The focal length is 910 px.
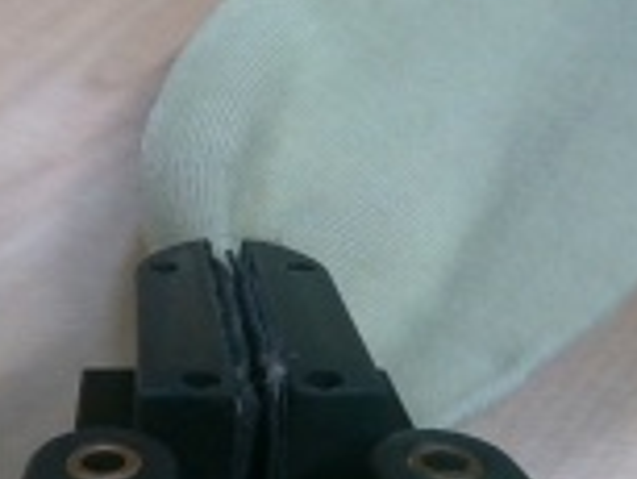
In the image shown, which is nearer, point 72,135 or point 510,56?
point 72,135

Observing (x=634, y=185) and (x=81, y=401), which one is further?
(x=634, y=185)

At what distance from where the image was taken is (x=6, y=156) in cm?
13.6

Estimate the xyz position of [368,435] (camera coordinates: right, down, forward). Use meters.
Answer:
(0.004, 0.017, 0.080)

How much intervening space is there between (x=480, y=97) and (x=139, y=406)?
98 millimetres

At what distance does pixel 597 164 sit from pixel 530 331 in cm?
3.8

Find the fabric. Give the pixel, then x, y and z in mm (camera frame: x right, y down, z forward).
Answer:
(318, 147), at (-1, -14, 139)

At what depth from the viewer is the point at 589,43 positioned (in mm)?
171

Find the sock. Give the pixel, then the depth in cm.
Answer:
(543,60), 16.7 cm

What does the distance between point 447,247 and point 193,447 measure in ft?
0.223

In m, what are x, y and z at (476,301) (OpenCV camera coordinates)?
(0.021, 0.009, 0.131)

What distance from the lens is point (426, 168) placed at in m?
0.145

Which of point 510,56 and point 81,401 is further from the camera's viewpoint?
point 510,56

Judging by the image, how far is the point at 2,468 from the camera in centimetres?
11.0

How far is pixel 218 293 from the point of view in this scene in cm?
9.7

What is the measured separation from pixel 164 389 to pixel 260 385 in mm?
10

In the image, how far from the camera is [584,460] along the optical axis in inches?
5.57

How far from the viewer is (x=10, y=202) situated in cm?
13.2

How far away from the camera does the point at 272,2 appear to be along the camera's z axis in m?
0.150
